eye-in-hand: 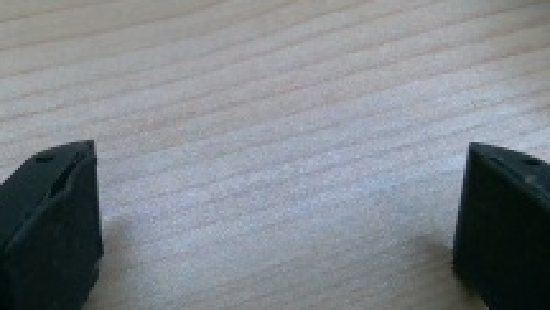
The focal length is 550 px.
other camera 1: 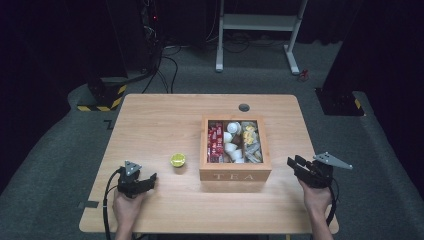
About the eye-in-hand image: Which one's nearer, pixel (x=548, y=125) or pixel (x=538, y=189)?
pixel (x=538, y=189)
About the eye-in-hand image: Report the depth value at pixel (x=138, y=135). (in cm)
11.7cm
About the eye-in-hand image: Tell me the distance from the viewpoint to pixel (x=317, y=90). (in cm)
12.6cm
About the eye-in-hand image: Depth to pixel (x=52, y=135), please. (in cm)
11.5cm
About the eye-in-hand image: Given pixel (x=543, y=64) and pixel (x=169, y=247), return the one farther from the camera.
pixel (x=543, y=64)
